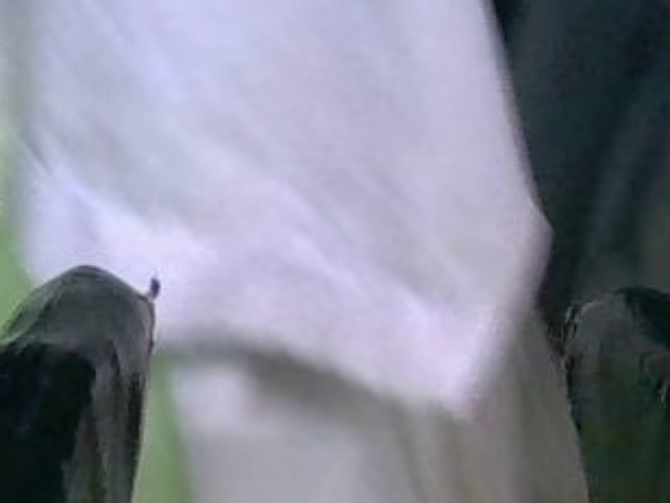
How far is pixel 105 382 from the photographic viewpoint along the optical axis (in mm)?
76

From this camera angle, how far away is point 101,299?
0.293 feet

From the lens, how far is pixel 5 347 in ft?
0.255

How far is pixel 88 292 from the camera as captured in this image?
0.294ft

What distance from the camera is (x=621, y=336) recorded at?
0.285ft

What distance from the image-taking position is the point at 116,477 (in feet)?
0.271

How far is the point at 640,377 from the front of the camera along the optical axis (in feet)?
0.267
